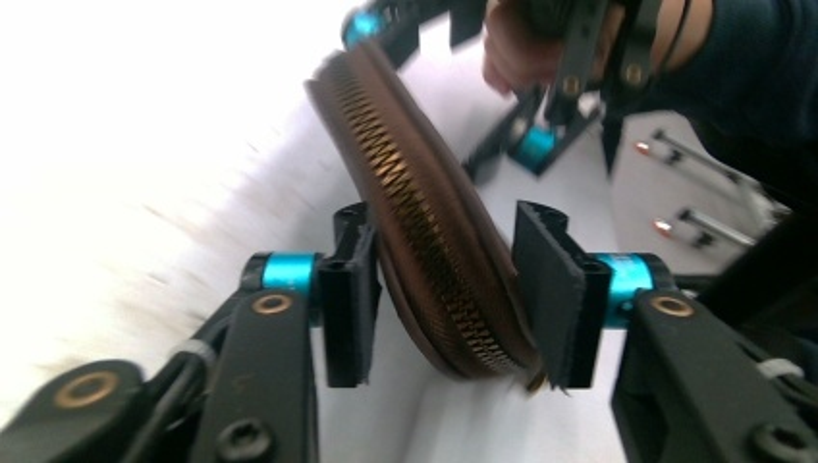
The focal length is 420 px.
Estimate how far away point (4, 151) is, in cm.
13.3
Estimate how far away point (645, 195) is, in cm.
205.3
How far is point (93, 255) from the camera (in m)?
0.124
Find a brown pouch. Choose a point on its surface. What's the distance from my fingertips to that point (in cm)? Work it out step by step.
Where the fingertips would meet: pixel (444, 259), depth: about 11.4 cm
Brown pouch: pixel (425, 222), depth: about 9.5 cm
Forward = object depth - fingertip depth = 9.5 - 11.4 = -1.9 cm
Right of the fingertips: about -0.6 cm
Down from the fingertips: about -0.9 cm
Distance = sqrt(forward^2 + right^2 + down^2) = sqrt((-1.9)^2 + (-0.6)^2 + (-0.9)^2) = 2.2 cm
